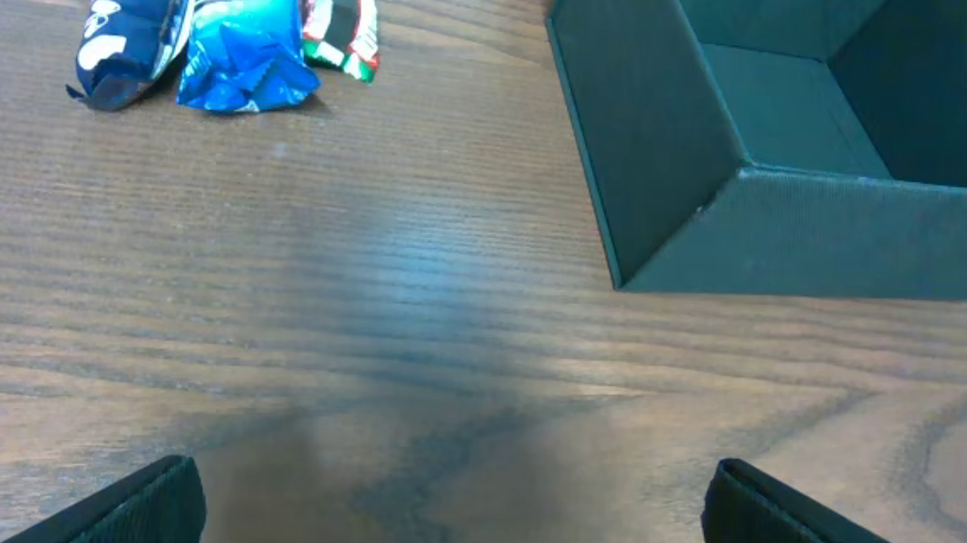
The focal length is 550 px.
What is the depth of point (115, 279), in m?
0.187
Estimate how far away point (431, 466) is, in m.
0.181
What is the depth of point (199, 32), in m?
0.199
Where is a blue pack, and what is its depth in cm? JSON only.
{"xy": [248, 75], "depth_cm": 21.2}
